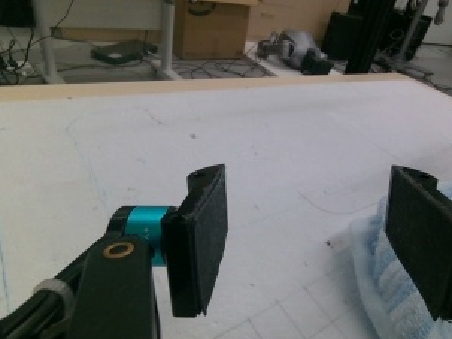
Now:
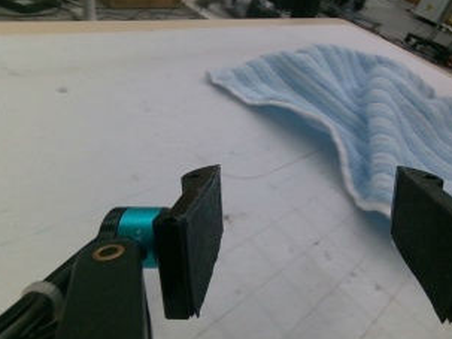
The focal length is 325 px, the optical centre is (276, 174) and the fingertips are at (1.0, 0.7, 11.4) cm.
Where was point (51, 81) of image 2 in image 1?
[185, 129]
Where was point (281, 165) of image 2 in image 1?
[367, 204]
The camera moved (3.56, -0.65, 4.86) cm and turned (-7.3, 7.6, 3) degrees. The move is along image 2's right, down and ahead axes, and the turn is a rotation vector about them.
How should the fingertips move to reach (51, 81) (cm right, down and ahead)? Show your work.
Same point in image 1: (185, 129)
Lens distortion: small
Without the rotation = (185, 129) rotated by (7.3, -7.6, -3) degrees = (130, 89)
Disparity in x = 130 − 51 = 79 px
Pixels from centre = 130 − 276 = -146 px
Depth = (focal length × move right − pixels from centre × move ahead) / disparity = (325 × 3.56 − (-146) × 4.86) / 79 = (1157 − (-709.56)) / 79 = 1866.56 / 79 = 23.6 cm
Right of the camera ≈ -16.5 cm
Down from the camera ≈ -6.9 cm
From the fingertips = (right, down, depth) − fingertips = (-16.5, -6.9, 23.6) − (1.0, 0.7, 11.4) = (-17.5, -7.6, 12.2) cm
Between the fingers? no
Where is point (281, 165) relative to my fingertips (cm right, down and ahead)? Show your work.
Same point in image 1: (367, 204)
Lens distortion: small
Without the rotation = (367, 204) rotated by (7.3, -7.6, -3) degrees = (322, 159)
Disparity in x = 322 − 281 = 41 px
Pixels from centre = 322 − 276 = 46 px
Depth = (focal length × move right − pixels from centre × move ahead) / disparity = (325 × 3.56 − 46 × 4.86) / 41 = (1157 − 223.56) / 41 = 933.44 / 41 = 22.8 cm
Right of the camera = (x − centre x) × depth / focal length = (281 − 276) × 22.8 / 325 = 0.4 cm
Down from the camera = (y − centre y) × depth / focal length = (165 − 174) × 22.8 / 325 = -0.6 cm
From the fingertips = (right, down, depth) − fingertips = (0.4, -0.6, 22.8) − (1.0, 0.7, 11.4) = (-0.6, -1.3, 11.4) cm
Between the fingers? no
